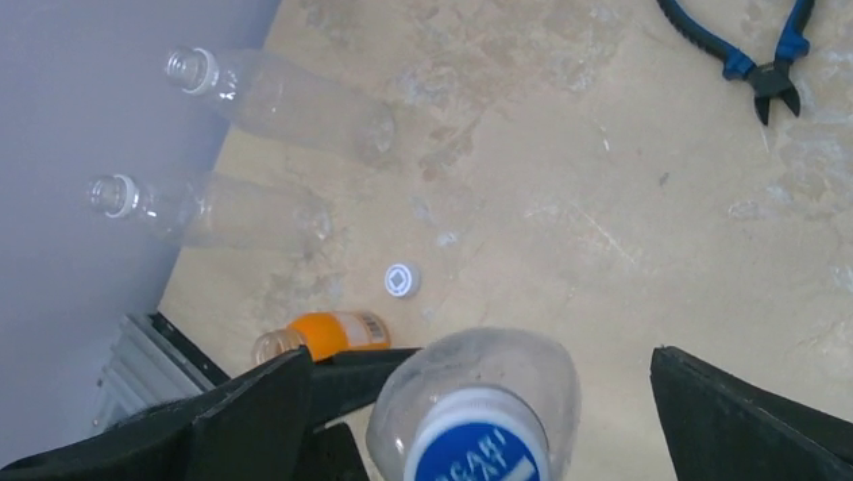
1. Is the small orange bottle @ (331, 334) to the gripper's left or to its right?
left
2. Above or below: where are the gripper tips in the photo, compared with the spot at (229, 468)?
above
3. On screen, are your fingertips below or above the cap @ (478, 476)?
above
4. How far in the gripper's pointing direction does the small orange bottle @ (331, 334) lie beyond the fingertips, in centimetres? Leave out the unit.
21.0
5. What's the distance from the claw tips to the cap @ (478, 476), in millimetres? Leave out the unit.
36
